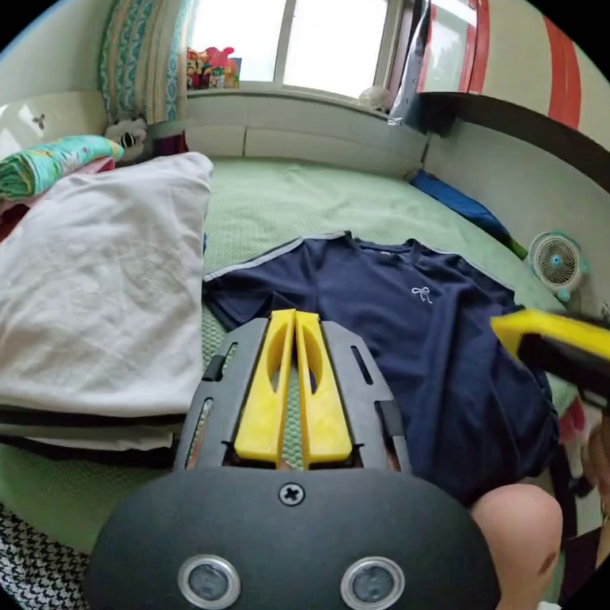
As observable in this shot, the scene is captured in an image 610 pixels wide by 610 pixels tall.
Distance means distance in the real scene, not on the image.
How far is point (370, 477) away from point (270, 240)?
469 millimetres

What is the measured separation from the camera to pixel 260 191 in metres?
0.724

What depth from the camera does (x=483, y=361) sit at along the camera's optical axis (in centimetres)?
29.7

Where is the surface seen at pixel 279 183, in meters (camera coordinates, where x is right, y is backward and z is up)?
(-0.099, -0.845, 0.501)

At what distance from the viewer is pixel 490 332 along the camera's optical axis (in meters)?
0.353

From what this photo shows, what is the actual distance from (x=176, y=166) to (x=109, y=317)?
260 mm

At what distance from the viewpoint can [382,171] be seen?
161.1cm

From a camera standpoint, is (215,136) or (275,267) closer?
(275,267)

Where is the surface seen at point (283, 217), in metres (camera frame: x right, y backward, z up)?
(-0.055, -0.572, 0.236)

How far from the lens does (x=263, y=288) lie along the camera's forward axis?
335 mm

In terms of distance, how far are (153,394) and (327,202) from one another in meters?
0.747

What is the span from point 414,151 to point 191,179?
2.034 m

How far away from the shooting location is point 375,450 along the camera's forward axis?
2.33 inches

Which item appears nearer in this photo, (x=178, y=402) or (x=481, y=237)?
(x=178, y=402)

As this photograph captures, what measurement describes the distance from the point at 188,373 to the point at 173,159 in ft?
1.148

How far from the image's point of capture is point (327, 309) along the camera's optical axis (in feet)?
1.085

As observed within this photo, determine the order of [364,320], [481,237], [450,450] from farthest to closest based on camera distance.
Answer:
1. [481,237]
2. [364,320]
3. [450,450]

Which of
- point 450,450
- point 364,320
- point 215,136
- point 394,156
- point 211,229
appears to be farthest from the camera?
point 394,156

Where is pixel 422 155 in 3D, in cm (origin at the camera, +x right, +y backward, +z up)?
(102.9, -157.0, 133.0)

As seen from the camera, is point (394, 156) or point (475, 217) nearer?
point (475, 217)

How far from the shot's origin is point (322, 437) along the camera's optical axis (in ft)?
0.209

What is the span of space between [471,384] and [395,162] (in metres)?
1.915

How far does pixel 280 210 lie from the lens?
60.6cm
